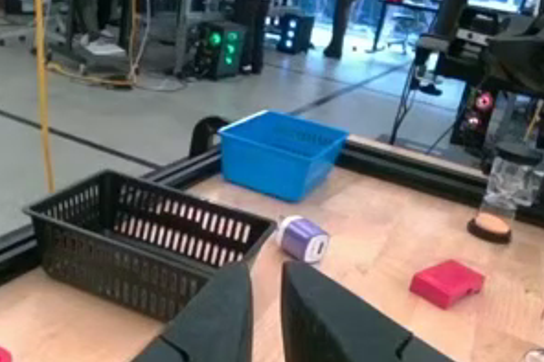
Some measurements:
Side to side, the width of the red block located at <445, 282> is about 3.9cm.
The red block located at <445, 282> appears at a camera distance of 48.6cm.
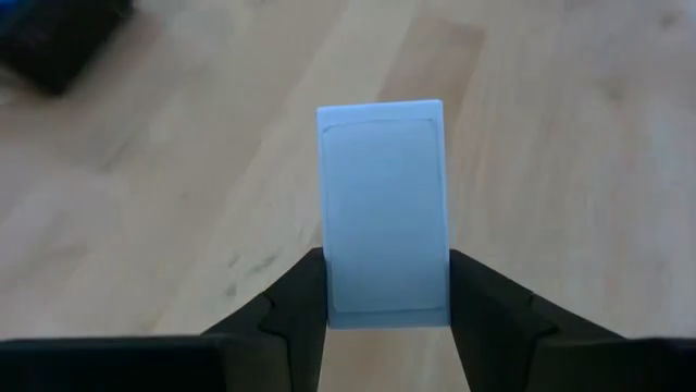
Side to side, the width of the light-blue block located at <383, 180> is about 3.4cm.
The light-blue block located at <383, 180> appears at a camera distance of 9.6cm.
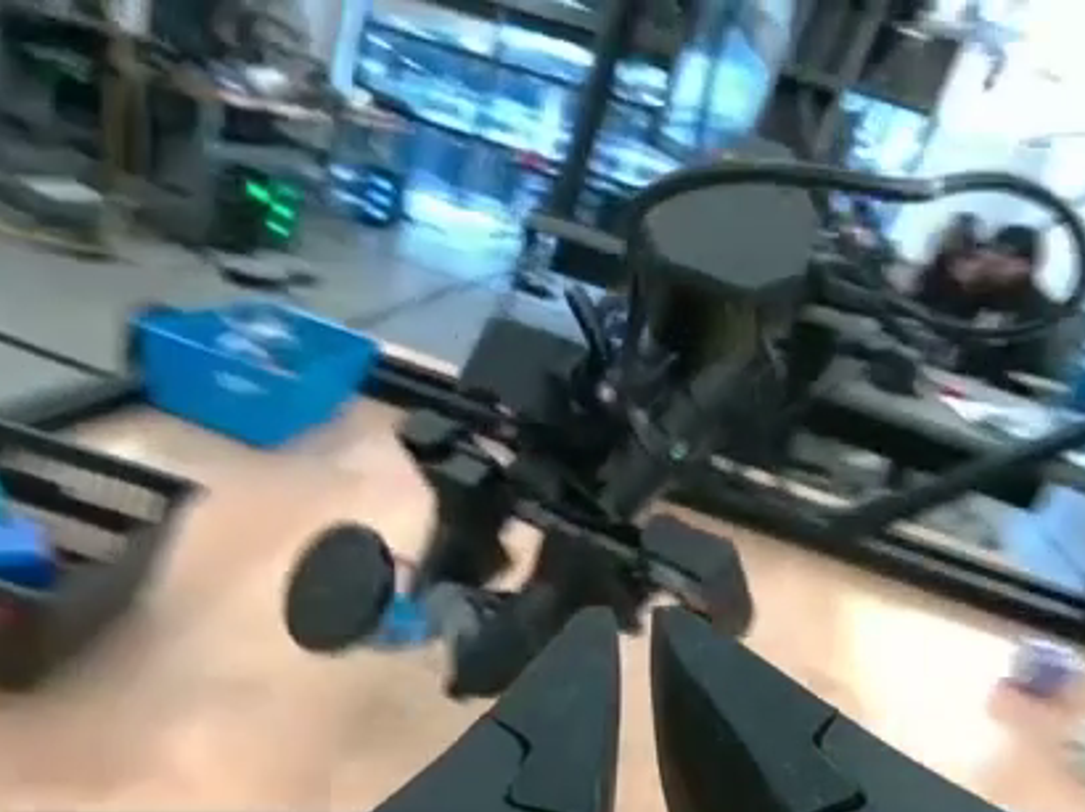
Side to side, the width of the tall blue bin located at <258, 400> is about 14.6cm.
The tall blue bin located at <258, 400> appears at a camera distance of 54.5cm.
